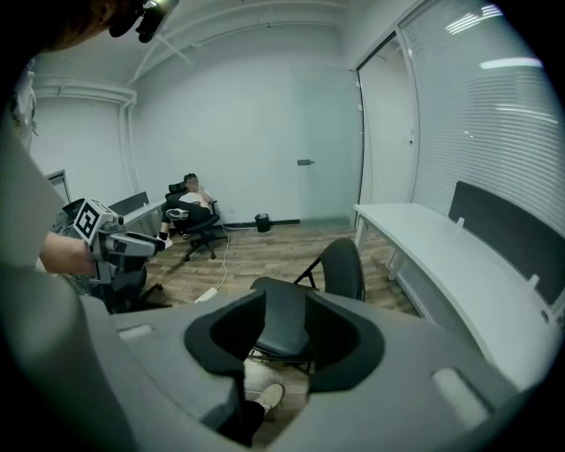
Along the camera's viewing axis, point (252, 119) is 1.53 m out.
Point (252, 119) and point (347, 287) are 2.11 m apart.
Judging by eye, point (365, 145) is 1.54 m from the camera.
The straight-line distance between point (290, 225) and point (208, 131) is 1.99 m.
Measured from the camera, point (208, 131) is 1.59 m away.
The real-world distance between point (281, 185) and point (257, 193) is approximately 0.39 m.
